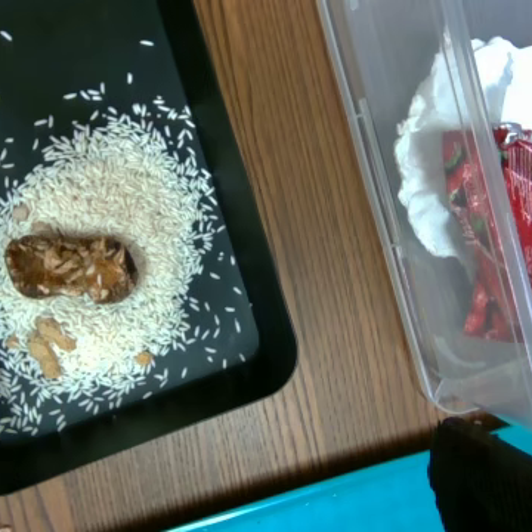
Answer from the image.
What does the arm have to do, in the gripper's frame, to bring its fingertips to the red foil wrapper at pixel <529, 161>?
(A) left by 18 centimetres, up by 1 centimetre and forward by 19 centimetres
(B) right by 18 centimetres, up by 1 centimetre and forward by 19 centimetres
B
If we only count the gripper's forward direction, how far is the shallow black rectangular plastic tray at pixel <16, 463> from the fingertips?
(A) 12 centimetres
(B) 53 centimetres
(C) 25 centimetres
A
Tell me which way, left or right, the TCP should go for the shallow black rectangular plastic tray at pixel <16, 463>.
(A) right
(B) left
B
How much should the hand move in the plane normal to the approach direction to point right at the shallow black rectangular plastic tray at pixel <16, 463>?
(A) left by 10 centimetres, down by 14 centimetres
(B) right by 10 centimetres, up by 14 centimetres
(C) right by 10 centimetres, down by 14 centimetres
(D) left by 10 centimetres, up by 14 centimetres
A
